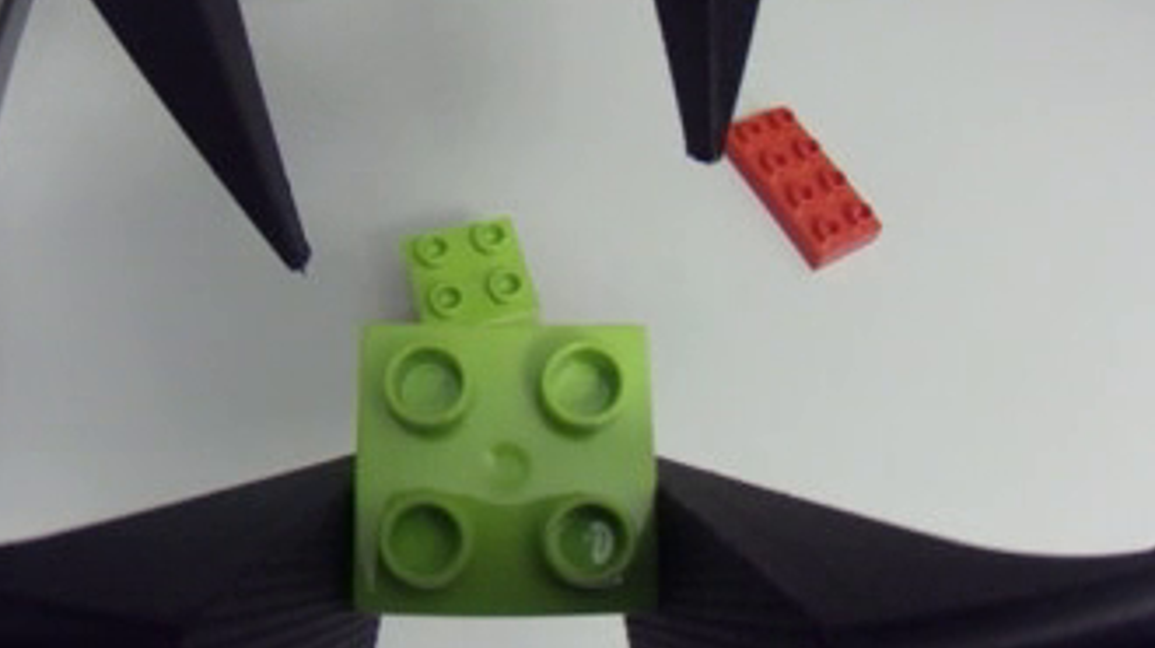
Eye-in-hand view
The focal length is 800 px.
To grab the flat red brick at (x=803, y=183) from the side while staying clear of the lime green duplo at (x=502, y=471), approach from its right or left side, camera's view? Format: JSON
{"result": "right"}

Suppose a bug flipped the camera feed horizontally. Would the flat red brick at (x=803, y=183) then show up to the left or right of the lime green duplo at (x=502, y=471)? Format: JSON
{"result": "left"}

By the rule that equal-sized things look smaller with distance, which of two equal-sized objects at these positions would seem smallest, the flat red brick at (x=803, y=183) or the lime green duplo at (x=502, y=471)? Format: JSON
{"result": "the flat red brick"}

